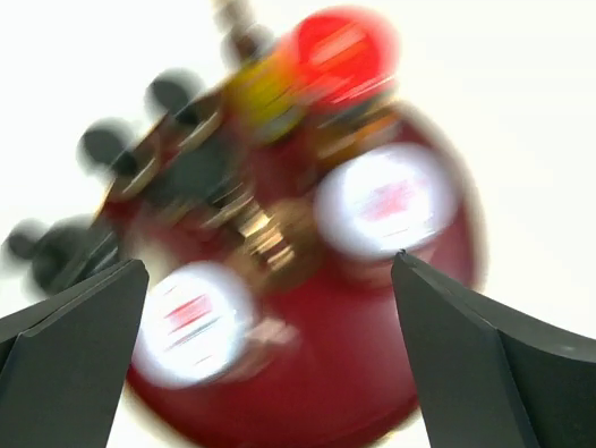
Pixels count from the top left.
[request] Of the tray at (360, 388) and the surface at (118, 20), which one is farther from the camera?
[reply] the surface at (118, 20)
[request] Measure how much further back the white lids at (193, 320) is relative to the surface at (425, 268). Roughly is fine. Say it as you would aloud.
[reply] twelve centimetres
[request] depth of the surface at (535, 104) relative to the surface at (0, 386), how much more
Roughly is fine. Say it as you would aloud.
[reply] twenty-nine centimetres
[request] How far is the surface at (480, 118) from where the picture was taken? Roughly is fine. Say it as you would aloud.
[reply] thirty-six centimetres
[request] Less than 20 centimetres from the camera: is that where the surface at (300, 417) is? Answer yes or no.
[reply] no
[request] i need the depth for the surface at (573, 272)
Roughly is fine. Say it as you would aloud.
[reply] thirty-one centimetres
